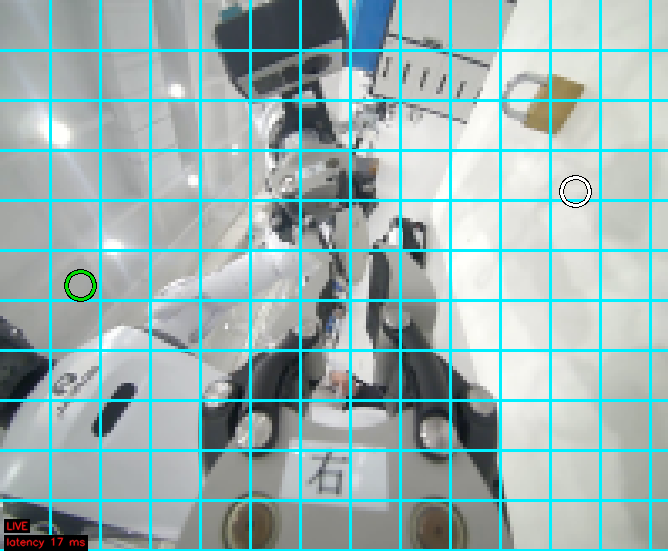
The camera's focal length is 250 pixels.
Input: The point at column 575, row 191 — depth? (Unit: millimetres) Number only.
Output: 188
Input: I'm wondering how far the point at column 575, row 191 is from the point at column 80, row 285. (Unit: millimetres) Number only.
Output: 5288
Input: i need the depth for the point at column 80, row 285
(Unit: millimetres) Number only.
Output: 3464
